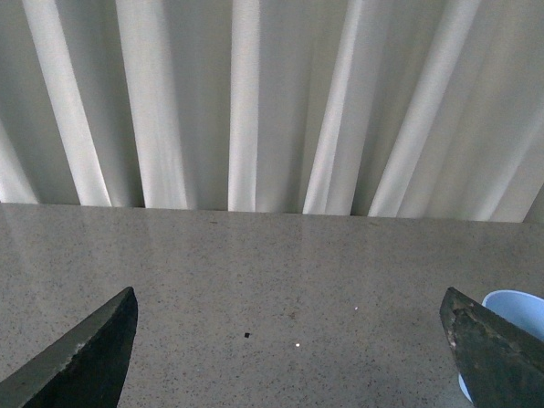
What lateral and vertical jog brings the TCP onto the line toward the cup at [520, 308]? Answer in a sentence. Depth aside, aligning with the cup at [520, 308] needs a move of 0.252 meters right and 0.175 meters down.
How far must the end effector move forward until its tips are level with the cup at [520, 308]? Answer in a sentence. The along-axis distance from the fingertips to the cup at [520, 308] works out to 0.184 meters.
